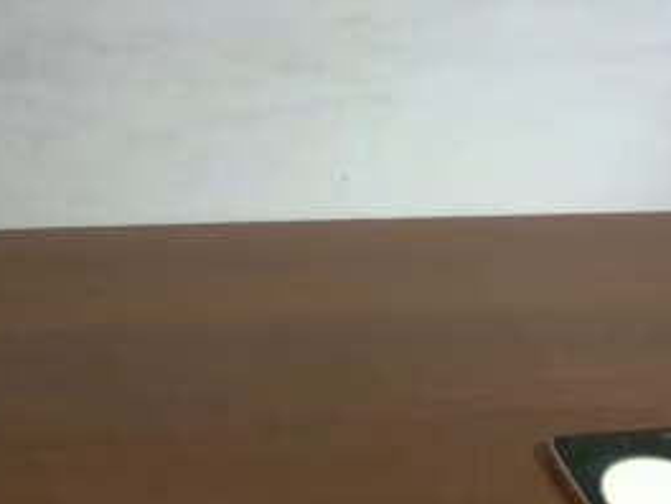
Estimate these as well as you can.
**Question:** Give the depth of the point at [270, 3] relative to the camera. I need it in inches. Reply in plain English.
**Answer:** Estimated at 22.3 inches.

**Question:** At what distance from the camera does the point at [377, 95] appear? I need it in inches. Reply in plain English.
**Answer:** Somewhere near 23.8 inches.

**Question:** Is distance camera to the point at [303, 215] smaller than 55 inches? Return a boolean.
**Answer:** True

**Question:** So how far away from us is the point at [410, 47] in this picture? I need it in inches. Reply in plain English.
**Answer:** 23.4 inches, roughly.

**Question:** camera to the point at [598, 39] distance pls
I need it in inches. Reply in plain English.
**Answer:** Somewhere near 24.3 inches.

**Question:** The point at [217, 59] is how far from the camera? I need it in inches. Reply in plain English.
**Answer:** 22.6 inches from the camera.

